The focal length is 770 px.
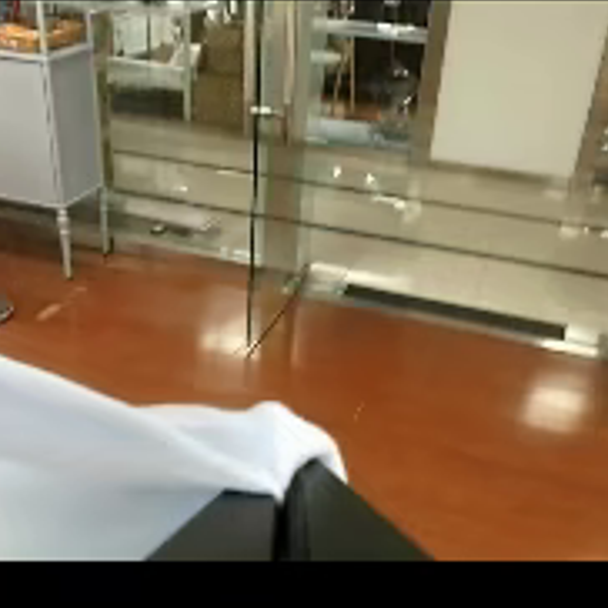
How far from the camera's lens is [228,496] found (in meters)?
0.159

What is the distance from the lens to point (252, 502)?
0.517 ft

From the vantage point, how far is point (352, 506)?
0.505 feet

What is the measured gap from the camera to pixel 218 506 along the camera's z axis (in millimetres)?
154

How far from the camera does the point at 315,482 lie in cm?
17.0
